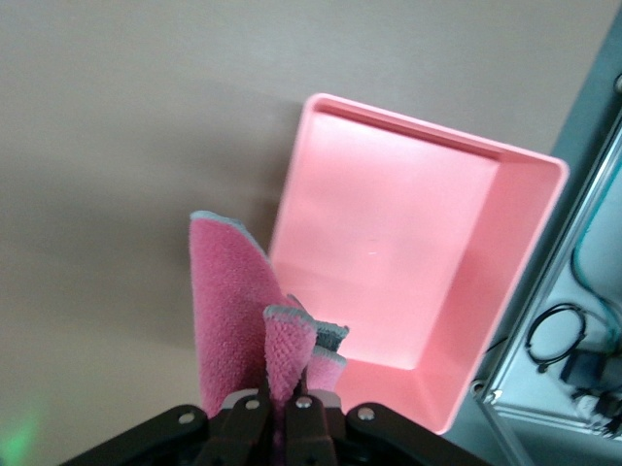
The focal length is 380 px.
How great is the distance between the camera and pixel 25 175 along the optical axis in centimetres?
41.3

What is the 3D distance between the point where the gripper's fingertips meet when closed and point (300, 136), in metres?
0.219

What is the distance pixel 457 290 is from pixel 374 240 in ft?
0.389

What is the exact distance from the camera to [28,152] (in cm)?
40.6

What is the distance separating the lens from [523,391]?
1.193 m

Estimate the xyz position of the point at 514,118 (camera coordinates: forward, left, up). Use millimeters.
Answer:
(410, -221, 127)

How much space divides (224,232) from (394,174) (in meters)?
0.281

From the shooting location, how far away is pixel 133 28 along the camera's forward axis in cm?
37.2

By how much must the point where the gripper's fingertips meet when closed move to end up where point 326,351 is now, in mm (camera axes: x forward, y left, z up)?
(24, -17, 1)

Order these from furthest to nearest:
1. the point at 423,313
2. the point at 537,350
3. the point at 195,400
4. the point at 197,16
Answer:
the point at 537,350
the point at 195,400
the point at 423,313
the point at 197,16

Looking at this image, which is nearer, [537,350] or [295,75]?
[295,75]

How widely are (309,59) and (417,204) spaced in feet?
0.648

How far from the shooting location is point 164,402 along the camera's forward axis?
51.6 cm

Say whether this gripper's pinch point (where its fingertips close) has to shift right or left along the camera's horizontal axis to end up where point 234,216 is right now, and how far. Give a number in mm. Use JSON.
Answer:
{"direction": "left", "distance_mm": 80}

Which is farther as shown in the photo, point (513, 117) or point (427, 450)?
point (513, 117)

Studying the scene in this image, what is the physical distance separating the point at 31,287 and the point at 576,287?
125.8 centimetres

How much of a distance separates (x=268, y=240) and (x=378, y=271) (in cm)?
13.8

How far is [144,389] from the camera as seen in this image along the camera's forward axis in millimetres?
507

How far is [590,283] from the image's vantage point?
3.451 feet

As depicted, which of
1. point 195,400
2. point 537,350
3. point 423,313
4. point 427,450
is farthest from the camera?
point 537,350

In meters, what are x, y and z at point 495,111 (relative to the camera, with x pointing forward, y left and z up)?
(0.407, -0.198, 0.135)

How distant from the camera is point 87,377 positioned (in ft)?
1.638

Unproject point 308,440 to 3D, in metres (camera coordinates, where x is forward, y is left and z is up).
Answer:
(0.092, 0.001, -0.051)

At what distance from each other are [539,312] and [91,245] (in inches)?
45.31

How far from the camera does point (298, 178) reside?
0.421m

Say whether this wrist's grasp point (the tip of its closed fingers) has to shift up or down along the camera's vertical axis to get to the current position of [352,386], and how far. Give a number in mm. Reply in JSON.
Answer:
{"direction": "down", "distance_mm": 126}

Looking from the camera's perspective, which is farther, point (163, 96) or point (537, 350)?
point (537, 350)
